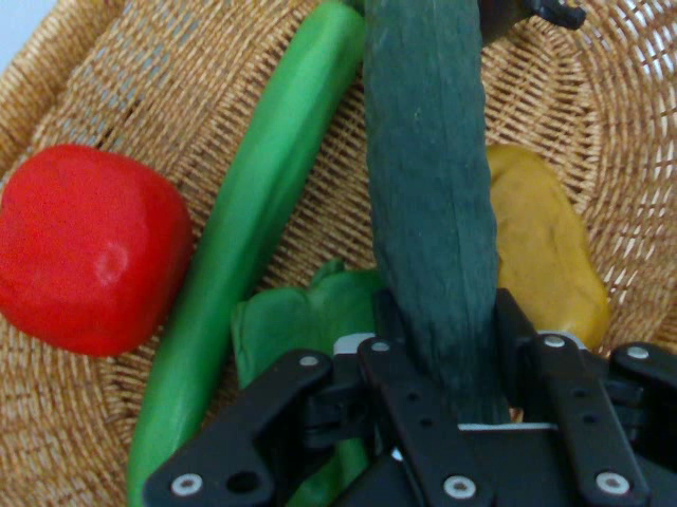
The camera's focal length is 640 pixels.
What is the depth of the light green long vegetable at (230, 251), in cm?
26.9
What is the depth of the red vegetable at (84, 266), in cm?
24.1
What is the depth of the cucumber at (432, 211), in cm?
18.3
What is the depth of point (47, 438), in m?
0.263
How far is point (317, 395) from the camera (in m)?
0.139
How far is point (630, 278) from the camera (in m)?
0.255
